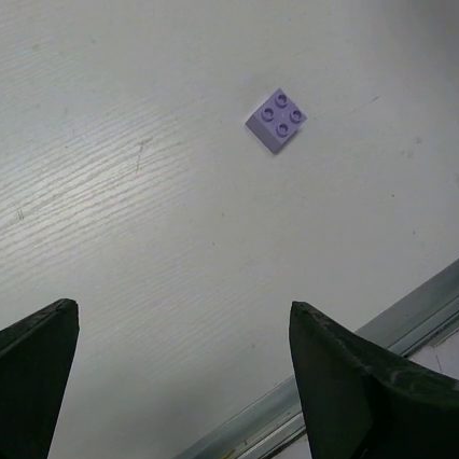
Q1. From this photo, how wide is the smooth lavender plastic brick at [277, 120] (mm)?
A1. Best guess: 37 mm.

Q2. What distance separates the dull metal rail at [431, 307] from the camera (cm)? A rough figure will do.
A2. The depth is 36 cm.

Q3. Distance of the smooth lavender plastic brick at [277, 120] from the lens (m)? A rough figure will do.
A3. Approximately 0.32 m.

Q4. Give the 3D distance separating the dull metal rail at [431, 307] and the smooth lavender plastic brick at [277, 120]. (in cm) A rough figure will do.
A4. Best guess: 21 cm.

